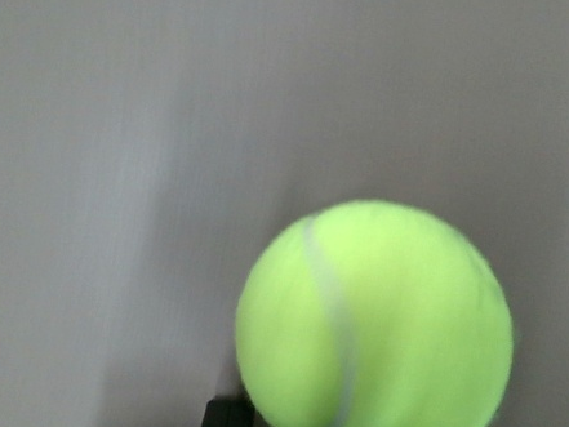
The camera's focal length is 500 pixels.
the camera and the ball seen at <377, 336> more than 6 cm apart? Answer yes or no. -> Yes
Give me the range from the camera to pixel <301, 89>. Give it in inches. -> 6
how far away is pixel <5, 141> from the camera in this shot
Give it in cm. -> 15
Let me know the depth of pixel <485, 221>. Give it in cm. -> 15
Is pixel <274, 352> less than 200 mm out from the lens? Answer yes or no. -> Yes
